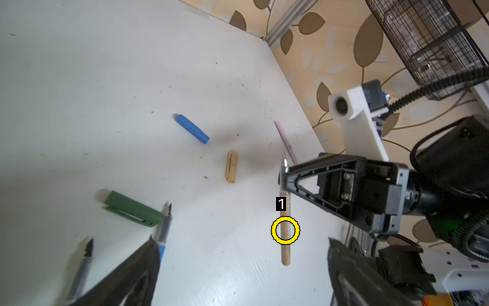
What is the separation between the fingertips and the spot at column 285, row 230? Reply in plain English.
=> Approximately 10.5 centimeters.
